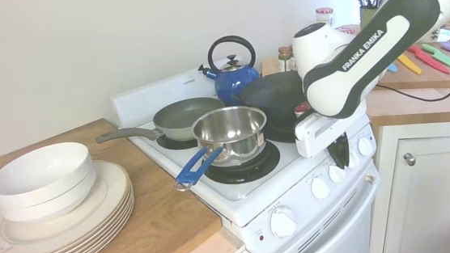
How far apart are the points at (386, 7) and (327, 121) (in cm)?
32.1
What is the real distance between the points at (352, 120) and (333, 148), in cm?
7.6
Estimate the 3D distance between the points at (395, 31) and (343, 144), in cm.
37.7
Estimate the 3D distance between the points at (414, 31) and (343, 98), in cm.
14.3
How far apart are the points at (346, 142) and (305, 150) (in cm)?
13.0
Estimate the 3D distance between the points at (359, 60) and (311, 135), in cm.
24.4
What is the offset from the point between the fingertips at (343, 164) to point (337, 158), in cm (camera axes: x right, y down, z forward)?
-1.9, -2.1, -2.2
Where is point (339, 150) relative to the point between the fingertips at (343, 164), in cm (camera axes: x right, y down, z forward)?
-1.8, -4.0, -3.5
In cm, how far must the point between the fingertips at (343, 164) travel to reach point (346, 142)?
6.2
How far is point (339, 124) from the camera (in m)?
0.694
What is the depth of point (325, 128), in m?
0.674
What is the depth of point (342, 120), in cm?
69.8
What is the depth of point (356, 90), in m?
0.477
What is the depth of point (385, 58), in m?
0.430
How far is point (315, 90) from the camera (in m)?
0.513
